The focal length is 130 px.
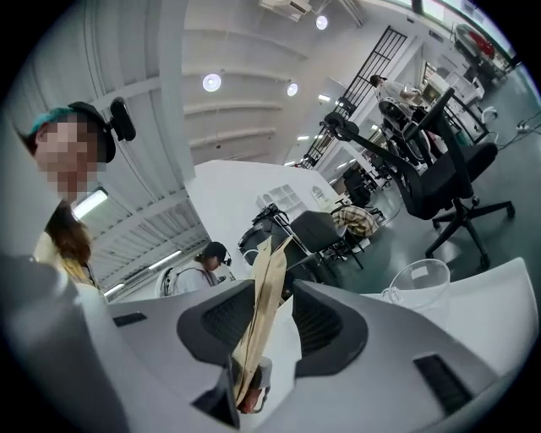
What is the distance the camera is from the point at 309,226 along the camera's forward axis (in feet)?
3.831

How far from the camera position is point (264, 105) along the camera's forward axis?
4519 mm

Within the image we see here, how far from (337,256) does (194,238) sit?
4.193 m

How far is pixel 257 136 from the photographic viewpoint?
5893mm

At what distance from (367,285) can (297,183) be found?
319.4 cm

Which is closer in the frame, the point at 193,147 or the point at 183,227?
the point at 183,227

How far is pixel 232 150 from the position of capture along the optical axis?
18.839ft

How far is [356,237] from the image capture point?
137.0 cm

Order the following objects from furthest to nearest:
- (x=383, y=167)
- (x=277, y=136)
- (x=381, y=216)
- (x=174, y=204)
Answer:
(x=277, y=136), (x=383, y=167), (x=174, y=204), (x=381, y=216)

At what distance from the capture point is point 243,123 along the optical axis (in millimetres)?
4996

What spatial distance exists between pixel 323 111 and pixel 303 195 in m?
4.695

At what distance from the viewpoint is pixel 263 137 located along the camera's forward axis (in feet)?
20.102

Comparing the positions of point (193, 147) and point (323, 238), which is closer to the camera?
point (323, 238)

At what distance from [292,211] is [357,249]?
1773mm

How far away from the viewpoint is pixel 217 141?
15.965 feet

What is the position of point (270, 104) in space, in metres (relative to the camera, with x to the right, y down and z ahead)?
(-0.051, -5.116, 4.665)

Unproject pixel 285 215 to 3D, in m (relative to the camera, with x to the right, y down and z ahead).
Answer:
(0.163, -0.031, 1.564)
